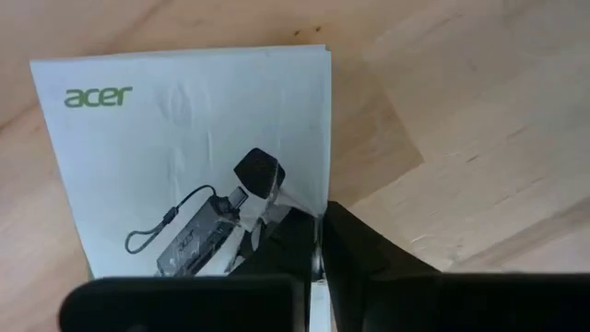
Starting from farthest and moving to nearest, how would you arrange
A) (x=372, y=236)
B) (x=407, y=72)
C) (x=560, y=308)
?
(x=407, y=72) > (x=372, y=236) > (x=560, y=308)

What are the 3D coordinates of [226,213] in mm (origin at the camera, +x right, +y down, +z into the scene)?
(-22, 17, 101)

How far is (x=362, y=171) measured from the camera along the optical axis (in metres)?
0.11

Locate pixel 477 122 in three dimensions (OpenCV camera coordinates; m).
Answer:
(0.062, -0.014, 0.100)

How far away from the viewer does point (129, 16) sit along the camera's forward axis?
0.10 m

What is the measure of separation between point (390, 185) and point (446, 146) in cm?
2.3

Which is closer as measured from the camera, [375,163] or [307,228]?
[307,228]

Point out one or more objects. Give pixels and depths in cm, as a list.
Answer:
- white printed packet (184, 158): 9.9 cm

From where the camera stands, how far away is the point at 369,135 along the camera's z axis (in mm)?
103

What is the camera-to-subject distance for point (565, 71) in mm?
94

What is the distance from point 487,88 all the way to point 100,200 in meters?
0.14

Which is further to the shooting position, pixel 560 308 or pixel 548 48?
pixel 548 48

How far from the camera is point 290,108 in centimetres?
9.2

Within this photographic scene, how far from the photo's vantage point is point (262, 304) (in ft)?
0.11

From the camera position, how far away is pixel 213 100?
3.62 inches

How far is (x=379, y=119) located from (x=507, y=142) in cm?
4.5

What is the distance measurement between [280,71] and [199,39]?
0.03 metres

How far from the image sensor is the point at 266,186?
0.320ft
